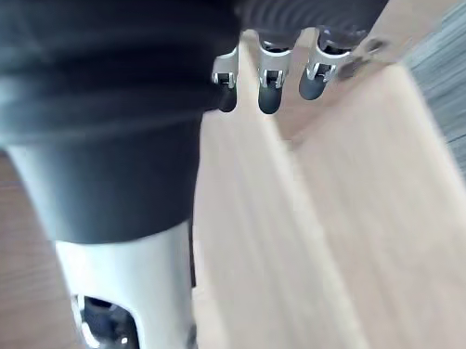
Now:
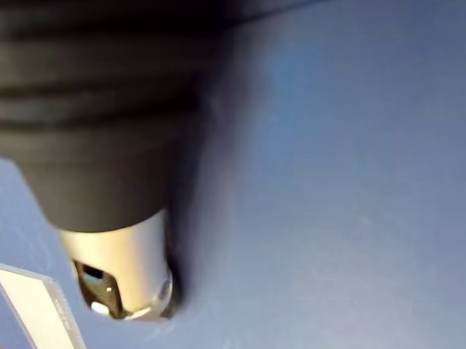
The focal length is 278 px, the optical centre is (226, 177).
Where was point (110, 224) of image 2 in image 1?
on the gripper
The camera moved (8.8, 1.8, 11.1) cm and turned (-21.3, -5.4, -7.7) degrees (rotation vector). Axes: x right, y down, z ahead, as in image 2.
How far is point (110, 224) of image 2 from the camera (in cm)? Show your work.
Same point in image 1: it moves with the camera, so can't triangulate
Depth ≈ 9.8 cm
